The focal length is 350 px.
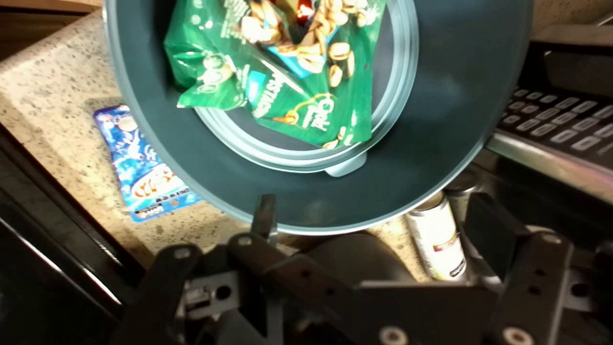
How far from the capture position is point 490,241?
0.461 ft

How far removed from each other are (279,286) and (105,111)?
301 millimetres

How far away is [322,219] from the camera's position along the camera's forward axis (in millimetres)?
299

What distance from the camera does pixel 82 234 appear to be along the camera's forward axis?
0.352 meters

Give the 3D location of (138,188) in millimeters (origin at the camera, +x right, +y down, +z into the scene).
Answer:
(-169, 15, 348)

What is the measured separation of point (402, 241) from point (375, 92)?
232 millimetres

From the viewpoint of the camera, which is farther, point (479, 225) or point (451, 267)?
point (451, 267)

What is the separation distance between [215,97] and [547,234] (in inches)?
8.59

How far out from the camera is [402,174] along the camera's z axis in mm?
320

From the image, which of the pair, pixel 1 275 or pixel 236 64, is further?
pixel 1 275

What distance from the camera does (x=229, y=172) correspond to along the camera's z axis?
29.0 centimetres

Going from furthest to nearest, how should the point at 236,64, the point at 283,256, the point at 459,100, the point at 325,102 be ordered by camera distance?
1. the point at 459,100
2. the point at 325,102
3. the point at 236,64
4. the point at 283,256

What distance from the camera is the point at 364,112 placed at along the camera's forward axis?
0.331 meters

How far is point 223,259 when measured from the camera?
0.372 feet

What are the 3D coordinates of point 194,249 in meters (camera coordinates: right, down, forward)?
(-0.036, 0.024, 0.110)

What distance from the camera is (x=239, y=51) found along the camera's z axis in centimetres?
23.8

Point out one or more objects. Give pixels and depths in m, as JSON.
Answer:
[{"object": "large teal bowl", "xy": [459, 95], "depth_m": 0.305}, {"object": "blue packet", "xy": [143, 167], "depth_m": 0.341}, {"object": "green packet", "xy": [297, 105], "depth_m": 0.270}, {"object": "white can", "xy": [438, 239], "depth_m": 0.443}]

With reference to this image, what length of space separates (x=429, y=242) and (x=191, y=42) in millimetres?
363
